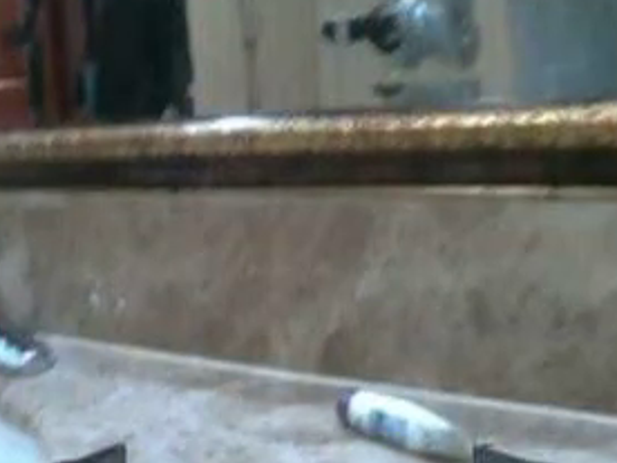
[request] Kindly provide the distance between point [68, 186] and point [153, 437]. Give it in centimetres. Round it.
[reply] It's about 27 cm.
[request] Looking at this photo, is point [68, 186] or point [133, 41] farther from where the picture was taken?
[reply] Point [133, 41] sits farther back.
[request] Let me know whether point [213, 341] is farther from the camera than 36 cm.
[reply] Yes.
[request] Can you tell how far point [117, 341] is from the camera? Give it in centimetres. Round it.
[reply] Its depth is about 76 cm.
